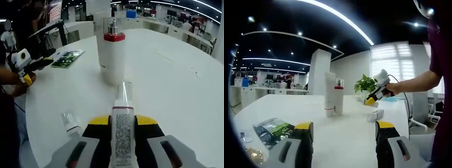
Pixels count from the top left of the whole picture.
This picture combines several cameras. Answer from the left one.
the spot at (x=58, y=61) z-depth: 36.4 cm.
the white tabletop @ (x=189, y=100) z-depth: 18.1 cm.
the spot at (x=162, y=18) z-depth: 355.7 cm.
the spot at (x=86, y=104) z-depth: 20.7 cm.
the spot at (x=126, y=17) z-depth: 241.3 cm.
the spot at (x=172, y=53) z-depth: 38.9 cm.
